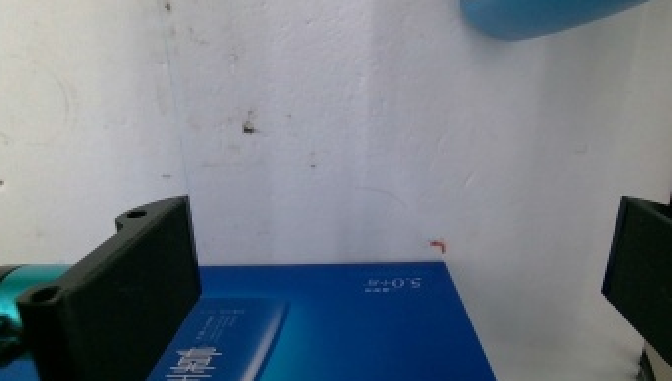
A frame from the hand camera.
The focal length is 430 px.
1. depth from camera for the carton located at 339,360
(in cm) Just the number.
17.8
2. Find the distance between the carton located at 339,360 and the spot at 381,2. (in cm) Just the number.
18.1
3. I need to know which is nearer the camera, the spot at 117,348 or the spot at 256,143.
spot at 117,348
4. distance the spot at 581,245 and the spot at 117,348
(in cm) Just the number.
27.1
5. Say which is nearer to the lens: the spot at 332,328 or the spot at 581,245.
spot at 332,328
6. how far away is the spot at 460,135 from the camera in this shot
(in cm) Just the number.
24.8
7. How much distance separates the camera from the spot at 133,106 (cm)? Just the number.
25.1
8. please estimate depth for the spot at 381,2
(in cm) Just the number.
23.2
